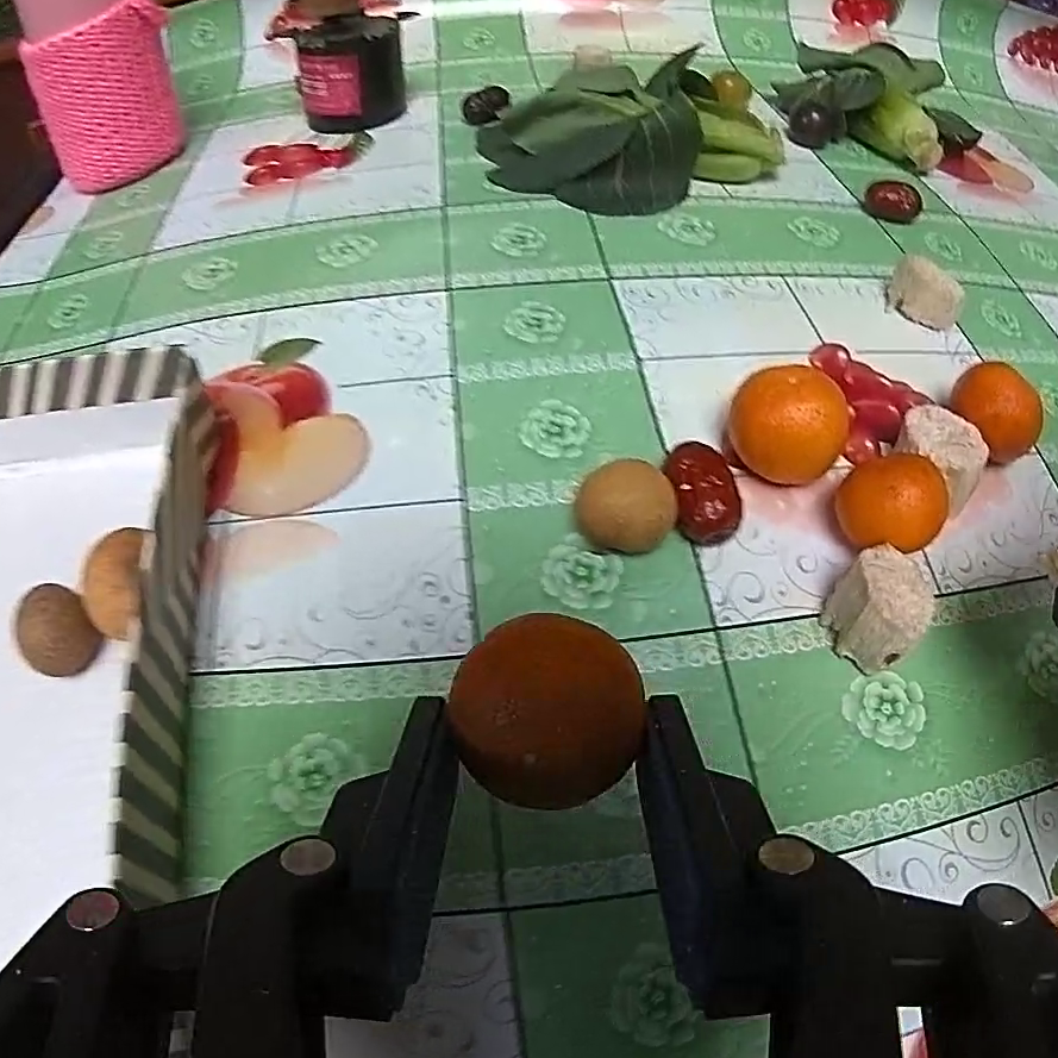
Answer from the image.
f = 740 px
Would the beige round chunk seen at (623, 506) make it through a 12 mm-wide passage? no
gripper aperture needed for the rough brown fruit seen at (550, 700)? ~30 mm
whats closer to the camera the rough brown fruit seen at (550, 700) or the red date seen at (695, 469) the rough brown fruit
